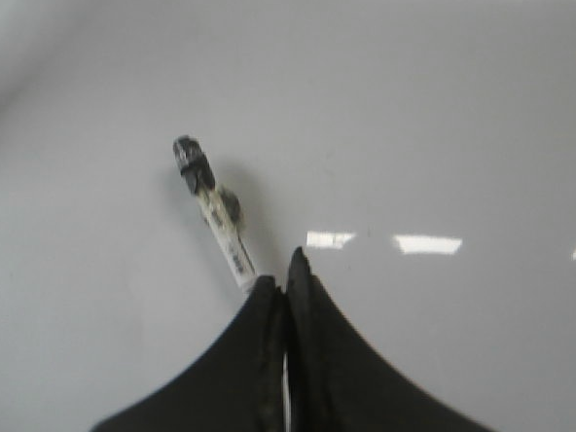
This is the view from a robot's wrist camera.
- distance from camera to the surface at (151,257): 36cm
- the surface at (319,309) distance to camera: 10cm
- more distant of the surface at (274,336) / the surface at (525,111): the surface at (525,111)
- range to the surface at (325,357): 8cm
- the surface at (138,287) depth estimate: 36cm
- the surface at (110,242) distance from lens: 36cm
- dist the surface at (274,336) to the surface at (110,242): 29cm
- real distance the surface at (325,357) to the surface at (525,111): 37cm
